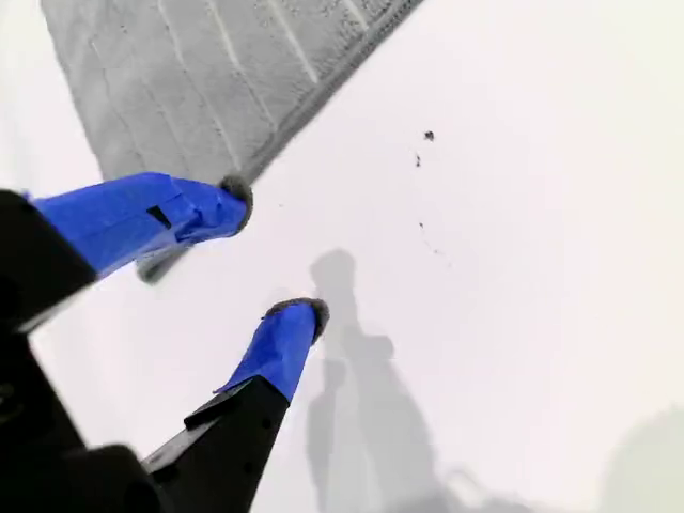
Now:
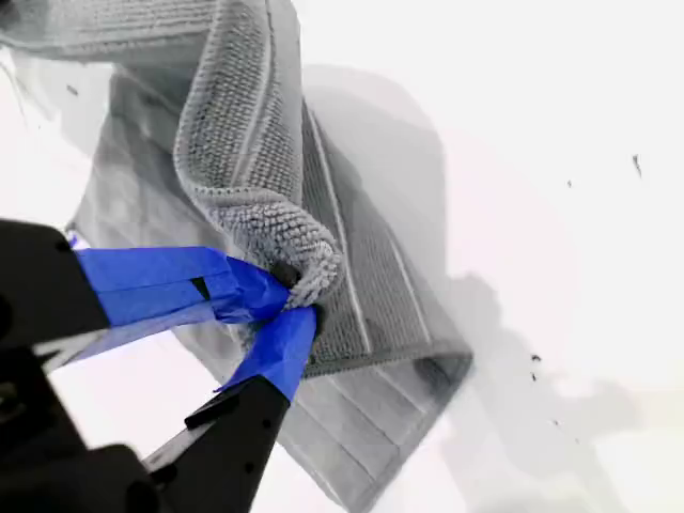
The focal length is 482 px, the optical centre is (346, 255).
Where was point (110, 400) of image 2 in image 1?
[17, 146]
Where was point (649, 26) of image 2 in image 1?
out of view
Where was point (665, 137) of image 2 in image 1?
out of view
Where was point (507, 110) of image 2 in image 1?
out of view
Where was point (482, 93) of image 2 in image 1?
out of view
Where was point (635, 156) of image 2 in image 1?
out of view
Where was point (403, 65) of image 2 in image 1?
out of view
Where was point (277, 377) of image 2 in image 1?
on the gripper
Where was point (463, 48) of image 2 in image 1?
out of view
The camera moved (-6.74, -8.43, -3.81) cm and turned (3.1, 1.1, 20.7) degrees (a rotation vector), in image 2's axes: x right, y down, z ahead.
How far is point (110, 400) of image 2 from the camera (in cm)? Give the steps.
In image 1: (17, 146)
Lens distortion: small
Corrected for the turn = (17, 146) rotated by (-3.1, -1.1, -20.7) degrees = (-8, 297)
Disparity in x = -8 - 110 = -118 px
Pixels from centre = -8 - 346 = -354 px
Depth = (focal length * move right - pixels from centre * move ahead) / disparity = (482 * (-6.74) - (-354) * (-3.81)) / (-118) = (-3248.68 - 1348.74) / (-118) = -4597.42 / (-118) = 39.0 cm
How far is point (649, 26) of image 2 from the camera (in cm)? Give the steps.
In image 1: out of view, so can't triangulate
Estimated depth: about 16.6 cm
